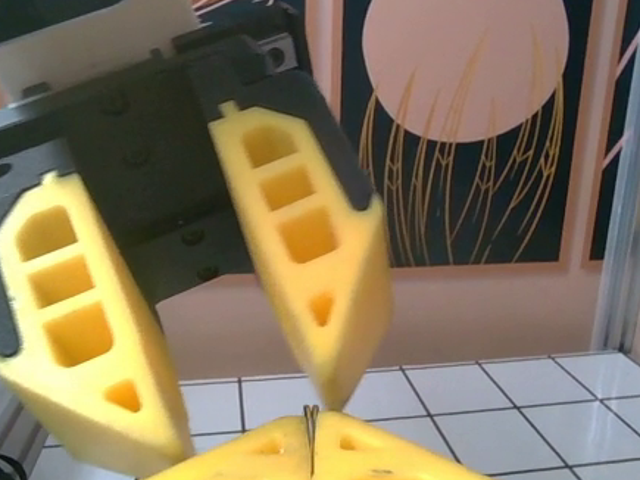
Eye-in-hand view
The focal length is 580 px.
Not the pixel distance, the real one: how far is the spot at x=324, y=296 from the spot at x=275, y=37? Looks like 8.3 centimetres.
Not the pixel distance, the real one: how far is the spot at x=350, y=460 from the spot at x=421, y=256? Looks like 69.6 centimetres.
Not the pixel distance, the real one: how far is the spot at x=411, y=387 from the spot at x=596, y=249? Looks like 33.7 centimetres.
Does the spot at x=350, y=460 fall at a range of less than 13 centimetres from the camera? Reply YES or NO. YES.
